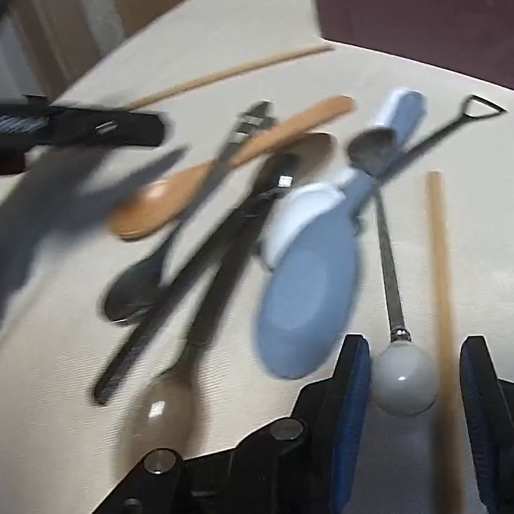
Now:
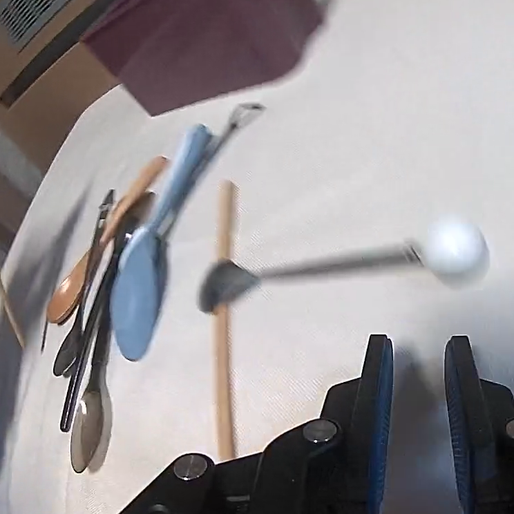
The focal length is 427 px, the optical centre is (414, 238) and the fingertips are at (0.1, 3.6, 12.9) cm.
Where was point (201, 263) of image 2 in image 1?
[408, 279]
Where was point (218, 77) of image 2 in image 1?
[455, 48]
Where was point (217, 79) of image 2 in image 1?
[452, 50]
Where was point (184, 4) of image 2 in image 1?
out of view
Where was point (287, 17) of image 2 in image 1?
out of view
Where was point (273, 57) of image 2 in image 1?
out of view
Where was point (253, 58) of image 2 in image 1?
[513, 54]
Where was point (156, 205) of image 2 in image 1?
[339, 159]
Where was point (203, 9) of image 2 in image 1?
out of view
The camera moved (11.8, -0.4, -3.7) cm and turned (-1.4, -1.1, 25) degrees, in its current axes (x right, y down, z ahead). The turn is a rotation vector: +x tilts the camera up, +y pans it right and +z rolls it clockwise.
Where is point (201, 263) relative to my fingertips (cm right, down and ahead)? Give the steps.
In image 1: (408, 279)
Lens distortion: too large to triangulate
Depth: about 19.0 cm
Right of the camera: about -10.4 cm
Down from the camera: about 1.2 cm
Offset = (right, down, depth) - fingertips = (-10.4, 1.2, 19.0) - (0.1, 3.6, 12.9) = (-10.5, -2.4, 6.1) cm
Between the fingers? no
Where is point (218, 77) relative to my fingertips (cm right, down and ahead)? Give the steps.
In image 1: (455, 48)
Lens distortion: too large to triangulate
Depth: about 27.1 cm
Right of the camera: about -14.3 cm
Down from the camera: about -11.8 cm
Offset = (right, down, depth) - fingertips = (-14.3, -11.8, 27.1) - (0.1, 3.6, 12.9) = (-14.4, -15.4, 14.2) cm
Between the fingers? no
